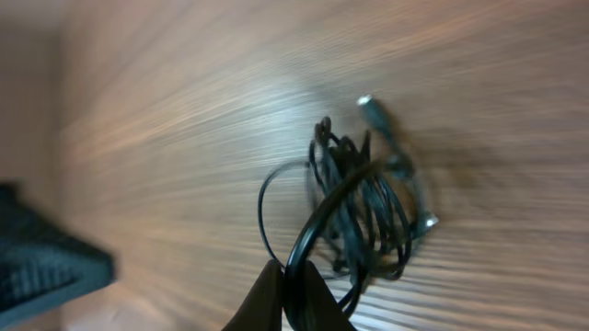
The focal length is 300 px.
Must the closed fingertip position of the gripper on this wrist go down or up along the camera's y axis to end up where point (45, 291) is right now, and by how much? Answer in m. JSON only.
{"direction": "down", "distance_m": 0.030}

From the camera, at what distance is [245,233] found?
0.314 meters

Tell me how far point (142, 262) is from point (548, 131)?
50.9 centimetres

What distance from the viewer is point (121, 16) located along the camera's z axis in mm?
520

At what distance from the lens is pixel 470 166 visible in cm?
18.4

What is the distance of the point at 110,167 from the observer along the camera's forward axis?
54.3 centimetres

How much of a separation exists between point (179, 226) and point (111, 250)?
0.792ft

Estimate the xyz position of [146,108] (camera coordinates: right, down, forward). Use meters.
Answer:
(-0.222, -0.086, 0.456)

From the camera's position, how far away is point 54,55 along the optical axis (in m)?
0.792

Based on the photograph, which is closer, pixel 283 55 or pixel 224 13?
pixel 283 55

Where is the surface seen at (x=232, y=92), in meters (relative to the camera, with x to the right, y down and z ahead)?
(-0.065, -0.080, 0.328)

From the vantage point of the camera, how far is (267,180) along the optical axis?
29.4 centimetres

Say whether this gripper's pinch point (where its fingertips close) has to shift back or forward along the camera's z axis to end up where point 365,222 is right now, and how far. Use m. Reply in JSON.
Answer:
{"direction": "forward", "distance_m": 0.121}

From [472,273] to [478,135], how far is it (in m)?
0.085

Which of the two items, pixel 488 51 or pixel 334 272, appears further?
pixel 334 272

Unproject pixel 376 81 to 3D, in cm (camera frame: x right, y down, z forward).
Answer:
(6.4, -6.3, 22.4)

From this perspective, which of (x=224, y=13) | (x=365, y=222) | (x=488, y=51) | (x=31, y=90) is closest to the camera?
(x=488, y=51)

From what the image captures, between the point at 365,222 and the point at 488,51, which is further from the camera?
the point at 365,222

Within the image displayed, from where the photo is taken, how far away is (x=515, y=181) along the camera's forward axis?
0.170 metres

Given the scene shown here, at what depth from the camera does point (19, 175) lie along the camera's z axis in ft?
2.392

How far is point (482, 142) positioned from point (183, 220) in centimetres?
34.2

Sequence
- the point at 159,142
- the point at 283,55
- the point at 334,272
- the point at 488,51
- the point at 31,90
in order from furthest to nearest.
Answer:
1. the point at 31,90
2. the point at 159,142
3. the point at 283,55
4. the point at 334,272
5. the point at 488,51

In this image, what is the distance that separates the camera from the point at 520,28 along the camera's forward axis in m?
0.169

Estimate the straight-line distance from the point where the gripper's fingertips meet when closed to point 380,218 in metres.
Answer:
0.125

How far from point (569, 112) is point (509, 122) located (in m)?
0.026

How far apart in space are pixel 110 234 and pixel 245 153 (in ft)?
1.276

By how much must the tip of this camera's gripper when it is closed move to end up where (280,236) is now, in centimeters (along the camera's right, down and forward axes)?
(-1.1, 3.3, 18.8)
